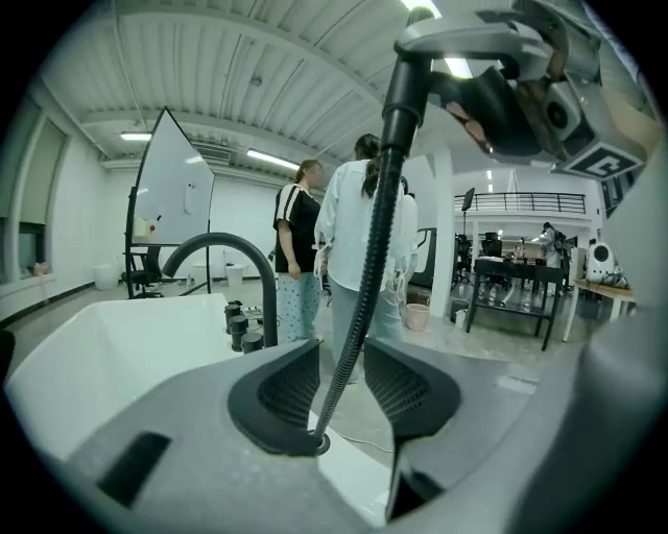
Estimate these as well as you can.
Who is nearer to the camera, the surface at 364,170 or the surface at 200,260? Return JSON. -> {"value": "surface at 364,170"}
Depth-wise, which is further back, the surface at 450,324 or the surface at 350,403? Return JSON. -> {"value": "surface at 450,324"}
How far does the surface at 411,339 lie from the point of view of this shot? I need it in feet. Return JSON. -> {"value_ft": 4.7}
I need to know if the surface at 245,224 is closer than 20 feet to the camera. Return JSON. -> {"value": true}
Give me the range from the camera to the surface at 325,217. I need it in feet. Return JSON. -> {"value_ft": 2.7}
